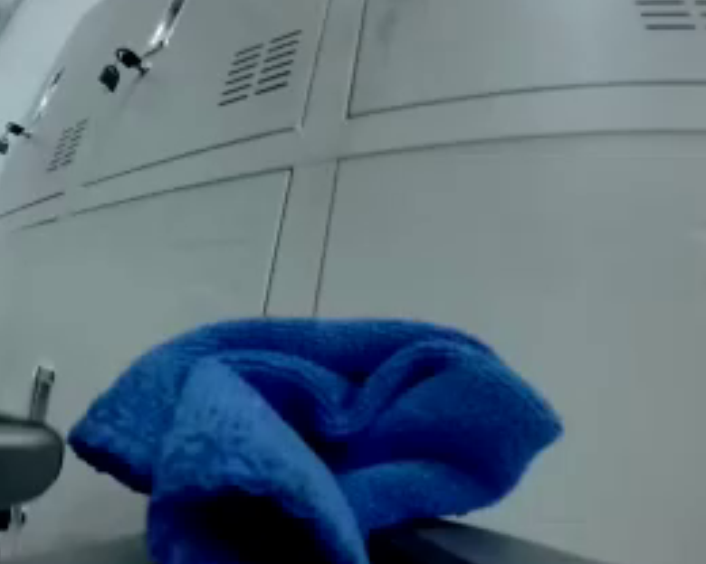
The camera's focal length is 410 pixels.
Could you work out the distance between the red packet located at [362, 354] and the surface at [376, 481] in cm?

not visible

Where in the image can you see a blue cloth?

[329, 418]

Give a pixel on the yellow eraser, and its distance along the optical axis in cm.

not in frame

